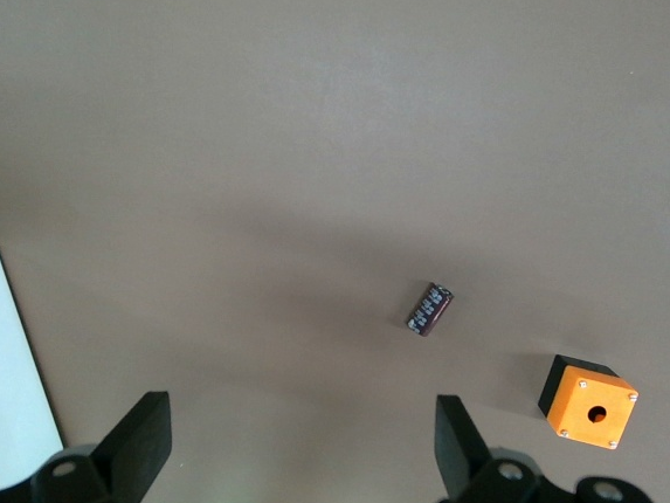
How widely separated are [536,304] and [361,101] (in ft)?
1.080

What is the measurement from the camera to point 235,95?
0.533 metres

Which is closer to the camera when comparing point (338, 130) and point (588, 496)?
point (588, 496)

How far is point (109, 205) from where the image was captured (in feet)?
1.874

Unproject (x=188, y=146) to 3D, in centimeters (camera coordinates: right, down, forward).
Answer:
(-17.8, -12.8, 54.9)

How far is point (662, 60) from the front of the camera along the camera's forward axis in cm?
49.5

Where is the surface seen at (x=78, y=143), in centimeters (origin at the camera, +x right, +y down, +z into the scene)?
(-31.8, -13.5, 55.7)

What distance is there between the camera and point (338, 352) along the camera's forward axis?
0.593 m

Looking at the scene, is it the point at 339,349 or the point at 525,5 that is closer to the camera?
the point at 525,5

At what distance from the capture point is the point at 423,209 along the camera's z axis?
54.7cm

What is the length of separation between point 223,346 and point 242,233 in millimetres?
156

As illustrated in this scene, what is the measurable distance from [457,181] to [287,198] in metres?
0.207

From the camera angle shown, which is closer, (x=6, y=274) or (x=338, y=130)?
(x=338, y=130)

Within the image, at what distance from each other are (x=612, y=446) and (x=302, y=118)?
531 mm

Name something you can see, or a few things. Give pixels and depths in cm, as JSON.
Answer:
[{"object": "button", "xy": [430, 310], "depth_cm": 54.8}]

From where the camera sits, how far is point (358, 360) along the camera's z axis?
59.3 centimetres

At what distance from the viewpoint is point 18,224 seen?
1.916ft

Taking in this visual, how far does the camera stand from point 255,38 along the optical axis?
518 millimetres
